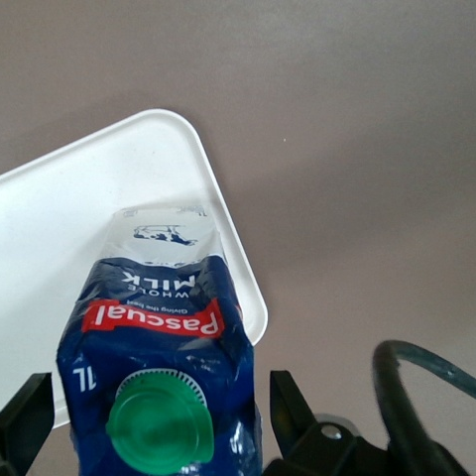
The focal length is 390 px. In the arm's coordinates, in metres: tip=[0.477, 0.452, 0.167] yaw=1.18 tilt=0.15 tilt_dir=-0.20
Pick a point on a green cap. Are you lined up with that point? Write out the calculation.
Green cap: at (160, 427)
Where the gripper would land: (161, 379)
Offset right in the picture ≈ 0.002 m
Offset up in the picture ≈ 0.015 m, ignoring height (the point only appears below the landing spot because of the viewpoint)
Picture right, in the arm's axes = (cos(yaw), sin(yaw)) = (cos(1.18), sin(1.18)) = (0.381, 0.925)
Picture up, in the arm's axes = (-sin(yaw), cos(yaw)) = (-0.925, 0.381)
Move = offset right × picture right + offset up × picture up = 0.002 × (0.381, 0.925) + 0.015 × (-0.925, 0.381) = (-0.013, 0.008) m
Goal = tip + move = (0.477, 0.452) + (-0.013, 0.008) = (0.464, 0.460) m
Length of the move = √((-0.013)² + 0.008²) = 0.015 m
Lined up (within 0.02 m)? 0.015 < 0.02, so yes
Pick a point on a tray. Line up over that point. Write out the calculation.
Tray: at (17, 298)
Where the gripper would land: (161, 379)
Offset right in the picture ≈ -0.120 m
Offset up in the picture ≈ -0.024 m, ignoring height (the point only appears above the landing spot because of the viewpoint)
Picture right, in the arm's axes = (cos(yaw), sin(yaw)) = (cos(1.18), sin(1.18)) = (0.381, 0.925)
Picture up, in the arm's axes = (-sin(yaw), cos(yaw)) = (-0.925, 0.381)
Move = offset right × picture right + offset up × picture up = -0.120 × (0.381, 0.925) + (-0.024) × (-0.925, 0.381) = (-0.024, -0.120) m
Goal = tip + move = (0.477, 0.452) + (-0.024, -0.120) = (0.453, 0.332) m
Length of the move = √((-0.024)² + (-0.120)²) = 0.122 m
Lined up already (within 0.02 m)? 0.122 ≥ 0.02, so no
